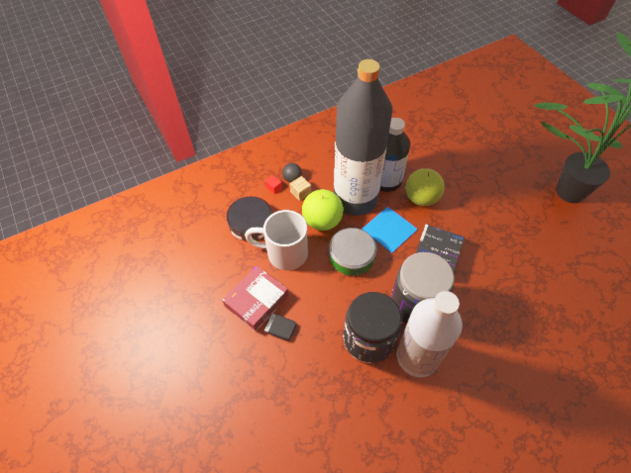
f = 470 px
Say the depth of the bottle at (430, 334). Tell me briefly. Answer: Somewhere near 620 mm.
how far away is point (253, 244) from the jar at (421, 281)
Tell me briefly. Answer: Just about 310 mm.
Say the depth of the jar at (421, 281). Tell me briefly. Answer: The depth is 714 mm.
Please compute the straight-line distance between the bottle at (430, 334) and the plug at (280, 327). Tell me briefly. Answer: Roughly 265 mm.
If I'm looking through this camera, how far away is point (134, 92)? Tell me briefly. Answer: The camera is 2150 mm from point (134, 92).
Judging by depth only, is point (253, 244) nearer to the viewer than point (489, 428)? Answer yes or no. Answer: No
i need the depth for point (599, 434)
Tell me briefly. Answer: Its depth is about 698 mm.
